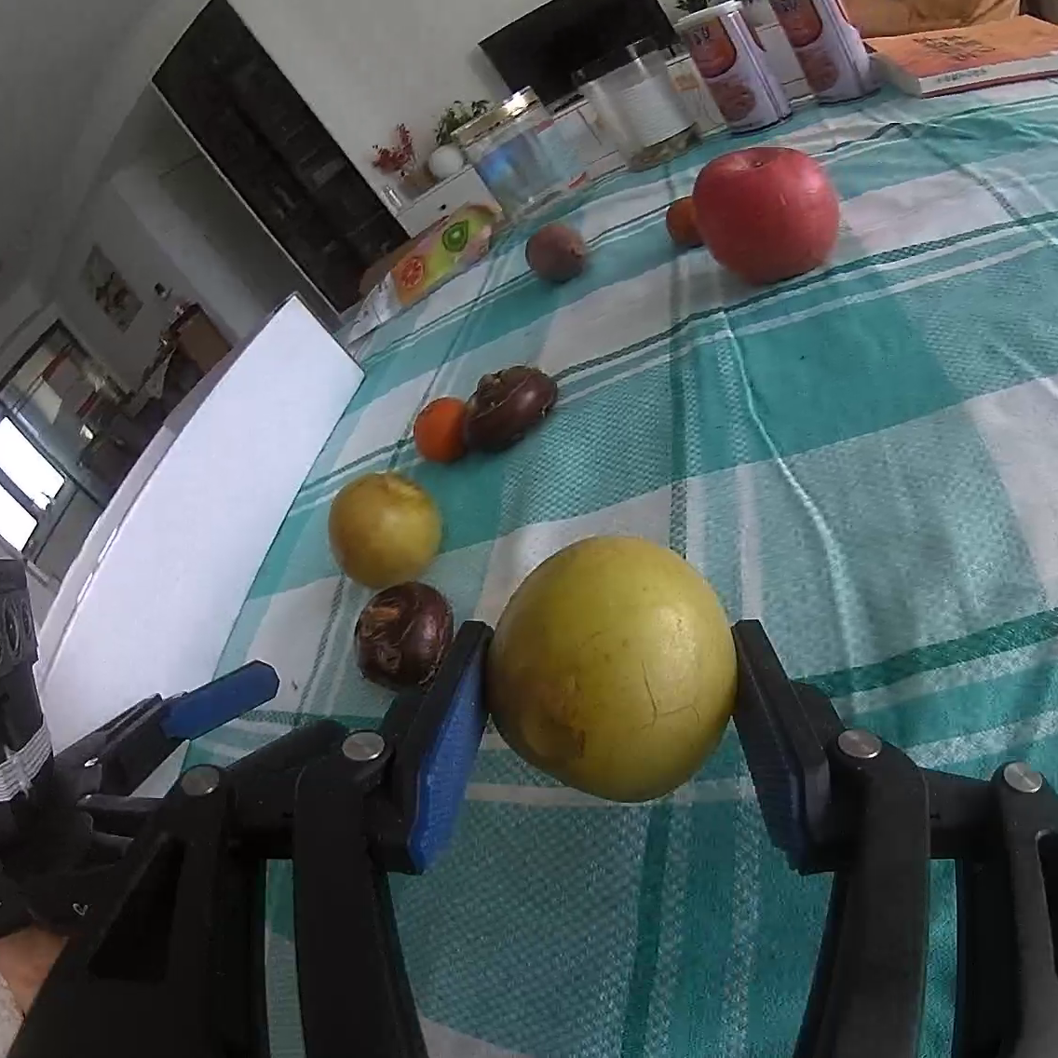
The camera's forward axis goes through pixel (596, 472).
Query: The camera defines the axes x right, y up, z backward. What's the position of the apple relative to it in cm?
Result: 6.6, 11.8, -21.1
